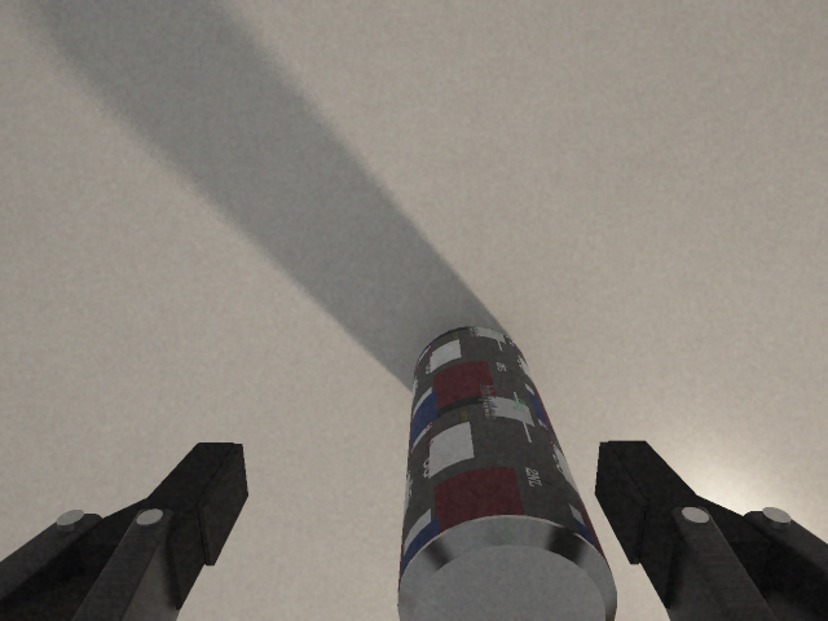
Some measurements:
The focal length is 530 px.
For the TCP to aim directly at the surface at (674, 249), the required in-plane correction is 0.110 m to the right and 0.036 m up.
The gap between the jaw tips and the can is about 0.019 m.
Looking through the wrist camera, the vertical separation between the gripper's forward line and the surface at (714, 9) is 0.128 m up.
